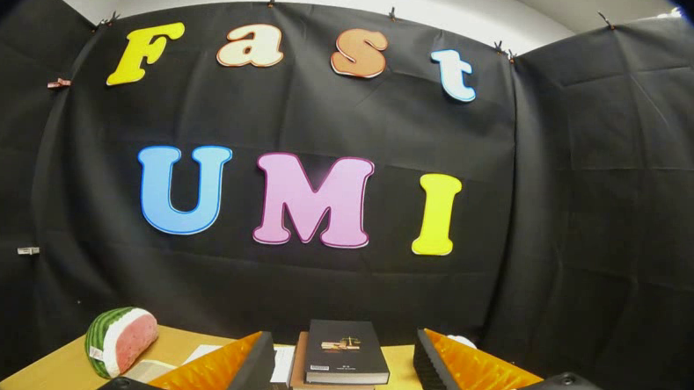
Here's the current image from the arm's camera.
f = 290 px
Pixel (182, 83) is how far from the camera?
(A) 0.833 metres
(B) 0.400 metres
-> (A) 0.833 metres
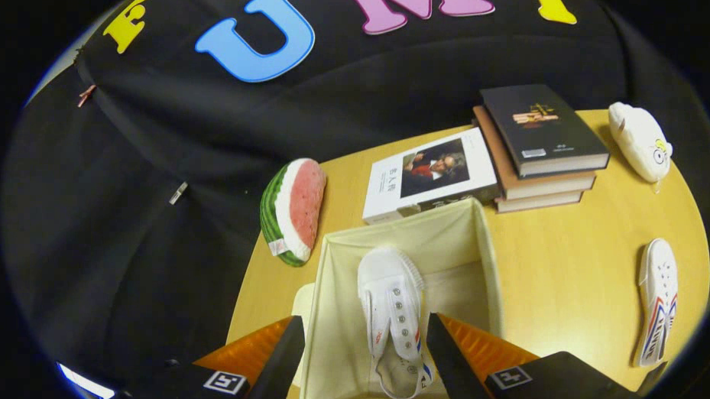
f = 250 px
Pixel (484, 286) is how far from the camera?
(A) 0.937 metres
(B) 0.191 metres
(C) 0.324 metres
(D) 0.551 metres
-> (C) 0.324 metres
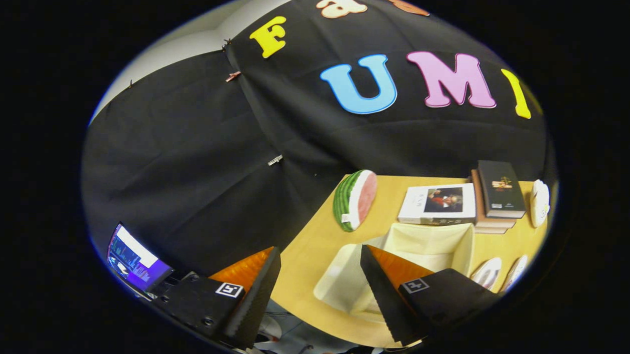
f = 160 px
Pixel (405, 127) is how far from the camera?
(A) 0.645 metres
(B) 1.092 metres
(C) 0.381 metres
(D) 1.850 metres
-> (A) 0.645 metres
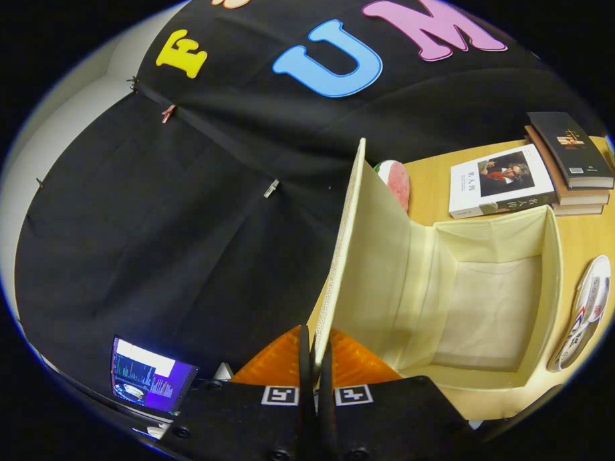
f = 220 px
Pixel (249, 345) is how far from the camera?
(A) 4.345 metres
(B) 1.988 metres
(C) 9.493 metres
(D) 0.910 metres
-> (D) 0.910 metres
